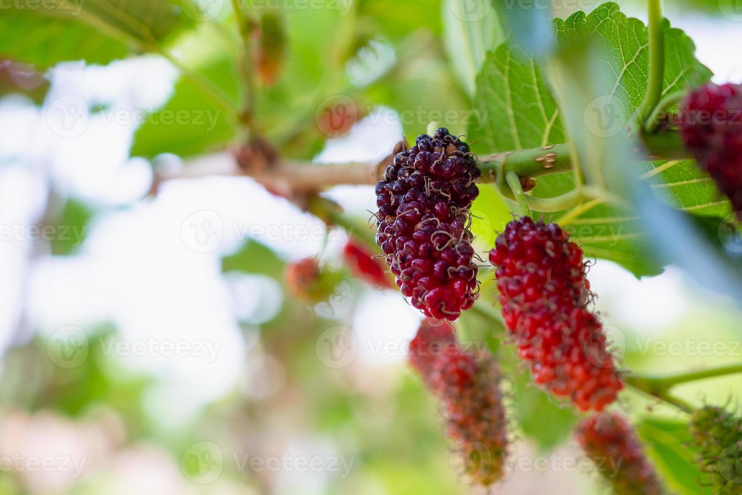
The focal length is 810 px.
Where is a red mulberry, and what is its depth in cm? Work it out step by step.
Location: (431, 223)
Edges: (425, 134), (435, 317)
Apparent size = √((435 - 425)² + (317 - 134)²) = 183 px
True size ≈ 2.8 cm
Depth = focal length × true size / apparent size = 810 × 2.8 / 183 = 12.4 cm
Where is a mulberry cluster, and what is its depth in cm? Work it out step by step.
Location: (553, 312)
Edges: (515, 220), (596, 410)
Apparent size = √((596 - 515)² + (410 - 220)²) = 207 px
True size ≈ 3.0 cm
Depth = focal length × true size / apparent size = 810 × 3.0 / 207 = 11.7 cm
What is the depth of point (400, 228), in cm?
12.4
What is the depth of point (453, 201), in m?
0.125
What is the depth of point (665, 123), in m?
0.113
